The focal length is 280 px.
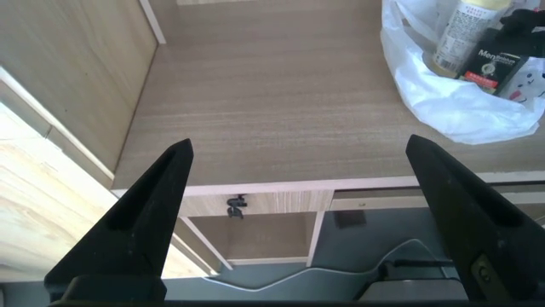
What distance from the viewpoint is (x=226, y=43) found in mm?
531

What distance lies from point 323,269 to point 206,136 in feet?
2.384

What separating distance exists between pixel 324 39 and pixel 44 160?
1.554 feet

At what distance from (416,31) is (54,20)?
0.527 m

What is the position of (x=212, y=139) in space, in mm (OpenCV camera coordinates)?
(-88, -29, 406)

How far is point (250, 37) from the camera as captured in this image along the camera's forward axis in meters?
0.537

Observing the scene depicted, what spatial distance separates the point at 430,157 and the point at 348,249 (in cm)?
95.0

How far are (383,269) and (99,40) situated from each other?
98.5 centimetres

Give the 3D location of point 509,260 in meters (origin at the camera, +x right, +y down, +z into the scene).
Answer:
(0.060, 0.026, 0.071)

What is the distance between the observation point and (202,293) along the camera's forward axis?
925 mm

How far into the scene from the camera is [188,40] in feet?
1.773

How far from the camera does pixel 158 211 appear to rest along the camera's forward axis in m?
0.093

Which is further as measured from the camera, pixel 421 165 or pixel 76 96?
pixel 76 96

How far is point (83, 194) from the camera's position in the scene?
38.1cm

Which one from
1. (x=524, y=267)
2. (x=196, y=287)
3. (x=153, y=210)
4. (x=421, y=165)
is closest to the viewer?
(x=524, y=267)

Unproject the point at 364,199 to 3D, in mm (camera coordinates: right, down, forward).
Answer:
(150, 65, 459)

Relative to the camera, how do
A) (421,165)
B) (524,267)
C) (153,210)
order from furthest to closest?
(421,165)
(153,210)
(524,267)

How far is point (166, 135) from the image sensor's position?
41.3 cm

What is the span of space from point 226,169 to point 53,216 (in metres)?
0.287

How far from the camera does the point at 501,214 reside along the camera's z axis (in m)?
0.082

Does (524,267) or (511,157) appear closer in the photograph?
(524,267)

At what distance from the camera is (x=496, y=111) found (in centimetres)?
32.5

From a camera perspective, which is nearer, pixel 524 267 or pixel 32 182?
pixel 524 267
